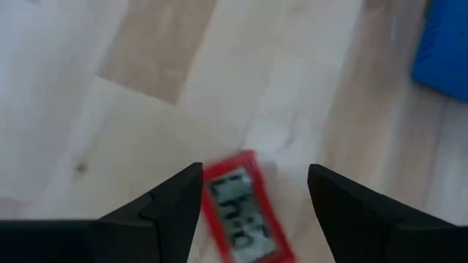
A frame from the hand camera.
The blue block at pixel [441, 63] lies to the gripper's right.
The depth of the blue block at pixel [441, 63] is 13.7 cm.
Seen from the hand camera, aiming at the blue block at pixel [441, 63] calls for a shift up.
